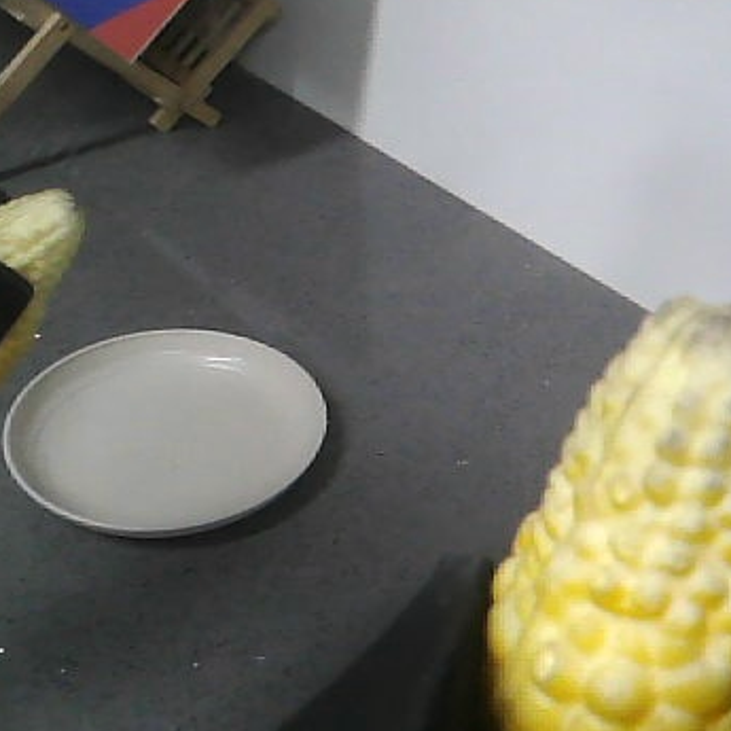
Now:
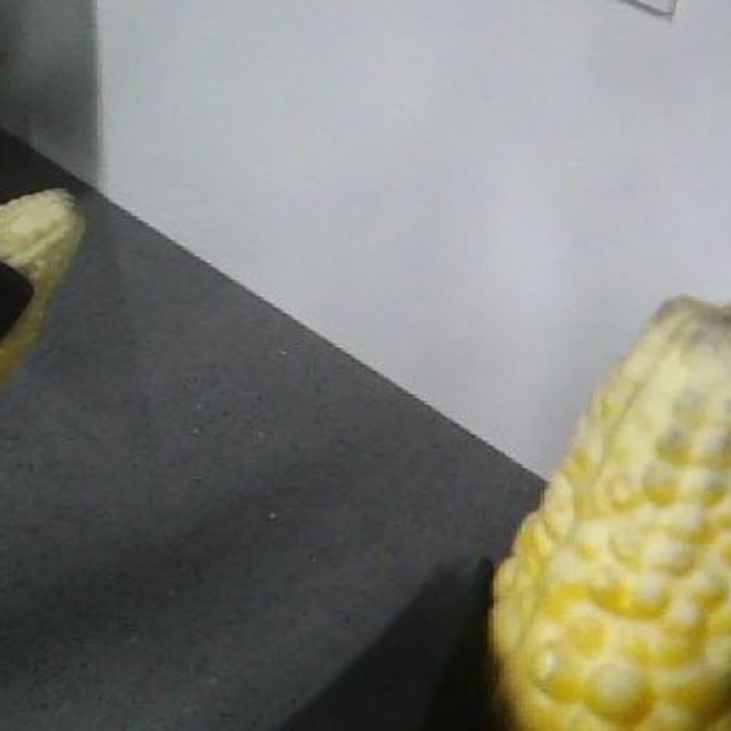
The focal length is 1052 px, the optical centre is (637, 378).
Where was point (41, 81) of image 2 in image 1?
[315, 38]
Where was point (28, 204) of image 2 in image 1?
moved
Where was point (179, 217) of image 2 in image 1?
[433, 154]
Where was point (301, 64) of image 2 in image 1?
[574, 20]
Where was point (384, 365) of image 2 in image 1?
[615, 277]
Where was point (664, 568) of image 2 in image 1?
moved
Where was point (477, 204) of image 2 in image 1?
[724, 134]
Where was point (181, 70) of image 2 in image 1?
[456, 27]
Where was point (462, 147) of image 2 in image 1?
[716, 86]
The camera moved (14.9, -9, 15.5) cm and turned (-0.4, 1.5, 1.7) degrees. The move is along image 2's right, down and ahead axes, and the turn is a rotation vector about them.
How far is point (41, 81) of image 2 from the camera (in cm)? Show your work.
Match in image 1: (315, 38)
Lens distortion: small
Corrected for the turn = (315, 38) rotated by (0.4, -1.5, -1.7) degrees = (274, 37)
Disparity in x = 274 - 41 = 233 px
Pixels from centre = 274 - 637 = -363 px
Depth = (focal length · move right - pixels from centre · move ahead) / disparity = (1052 · 14.9 - (-363) · 15.5) / 233 = (15674.8 - (-5626.5)) / 233 = 21301.3 / 233 = 91.4 cm
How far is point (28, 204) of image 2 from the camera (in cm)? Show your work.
Match in image 1: it moved, so can't triangulate
Depth by eye ≈ 27.9 cm
